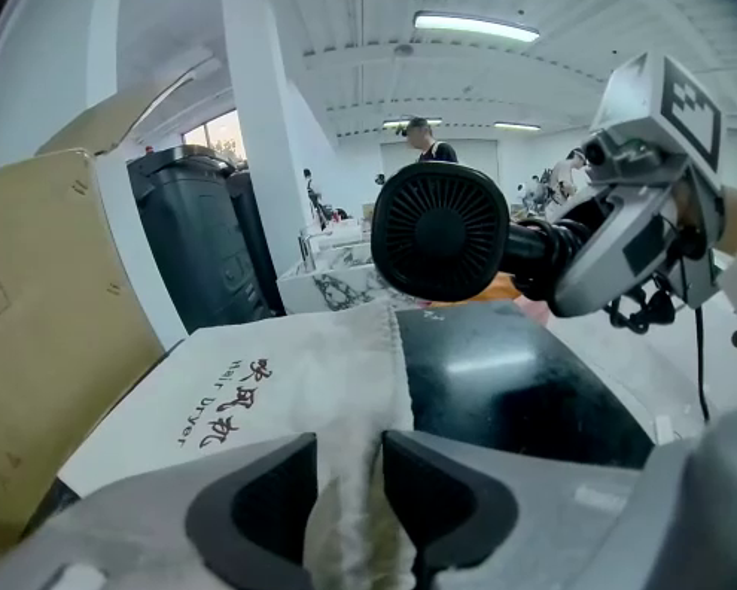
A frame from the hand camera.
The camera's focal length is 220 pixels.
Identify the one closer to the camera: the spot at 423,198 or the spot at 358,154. spot at 423,198
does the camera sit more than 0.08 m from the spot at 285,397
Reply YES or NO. YES
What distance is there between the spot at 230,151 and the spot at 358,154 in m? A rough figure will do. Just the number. 2.92
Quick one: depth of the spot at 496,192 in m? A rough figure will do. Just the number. 0.09
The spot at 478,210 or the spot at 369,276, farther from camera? spot at 369,276
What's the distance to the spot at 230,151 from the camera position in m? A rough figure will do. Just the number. 4.10
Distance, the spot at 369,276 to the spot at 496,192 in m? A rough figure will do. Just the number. 0.61
